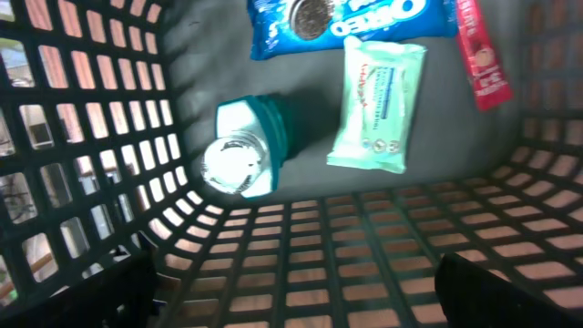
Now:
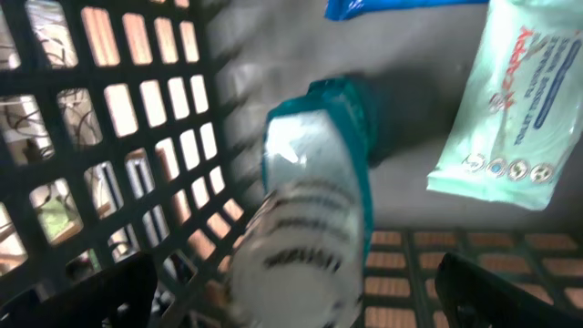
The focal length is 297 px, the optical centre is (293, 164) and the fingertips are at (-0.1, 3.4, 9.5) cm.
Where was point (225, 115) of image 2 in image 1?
[185, 128]
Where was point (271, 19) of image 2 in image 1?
[214, 61]
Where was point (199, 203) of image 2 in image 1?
[170, 190]
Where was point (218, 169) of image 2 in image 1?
[180, 168]
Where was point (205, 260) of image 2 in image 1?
[177, 227]
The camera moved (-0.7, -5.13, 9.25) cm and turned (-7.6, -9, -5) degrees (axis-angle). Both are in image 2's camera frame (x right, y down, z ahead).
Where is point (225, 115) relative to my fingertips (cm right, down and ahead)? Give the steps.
Match in image 1: (185, 128)
Lens distortion: small
With the camera's turn undone = (185, 128) rotated by (7.6, 9, 5) degrees = (238, 82)
Parallax in y = 82 − 115 = -33 px
Pixels from centre = 82 − 164 = -82 px
Depth = (focal length × move down − pixels from centre × move ahead) ÷ parallax = (297 × (-5.13) − (-82) × 9.25) ÷ (-33) = (-1523.61 − (-758.5)) ÷ (-33) = -765.11 ÷ (-33) = 23.2 cm
Right of the camera = (x − centre x) × depth ÷ focal length = (225 − 293) × 23.2 ÷ 297 = -5.3 cm
Down from the camera = (y − centre y) × depth ÷ focal length = (115 − 164) × 23.2 ÷ 297 = -3.8 cm
Offset = (right, down, depth) − fingertips = (-5.3, -3.8, 23.2) − (-0.1, 3.4, 9.5) = (-5.2, -7.2, 13.7) cm
Is that point where the fingertips would close? no
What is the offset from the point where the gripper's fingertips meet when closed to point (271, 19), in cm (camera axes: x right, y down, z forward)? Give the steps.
Match in image 1: (214, 61)
Lens distortion: small
With the camera's turn undone = (214, 61) rotated by (7.6, 9, 5) degrees = (270, 13)
Parallax in y = 13 − 19 = -6 px, too small to triangulate
Depth ≈ 20.8 cm
Right of the camera ≈ -1.6 cm
Down from the camera ≈ -10.3 cm
Offset = (right, down, depth) − fingertips = (-1.6, -10.3, 20.8) − (-0.1, 3.4, 9.5) = (-1.5, -13.7, 11.3) cm
Is that point where the fingertips would close? no
